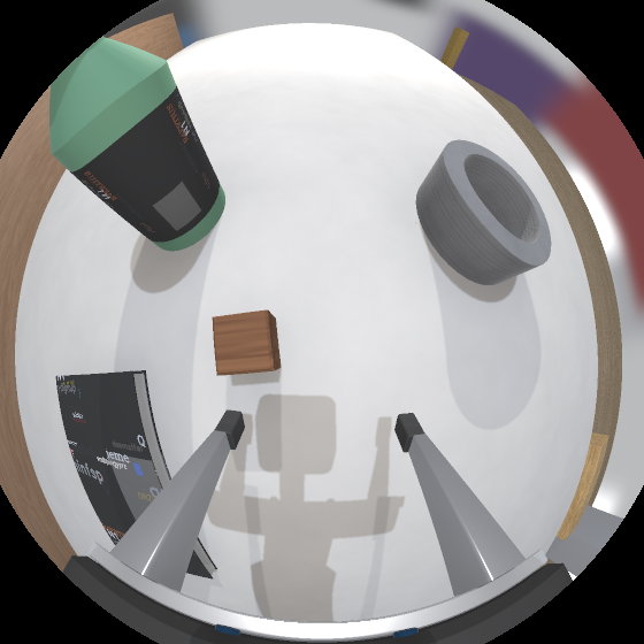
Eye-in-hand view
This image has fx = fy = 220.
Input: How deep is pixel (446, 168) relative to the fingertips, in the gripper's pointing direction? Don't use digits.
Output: Four centimetres.
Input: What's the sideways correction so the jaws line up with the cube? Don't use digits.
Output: Left by three centimetres.
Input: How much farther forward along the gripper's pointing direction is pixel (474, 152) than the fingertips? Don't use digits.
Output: Five centimetres.
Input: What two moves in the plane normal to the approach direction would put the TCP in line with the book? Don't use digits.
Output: Left by fourteen centimetres, down by four centimetres.
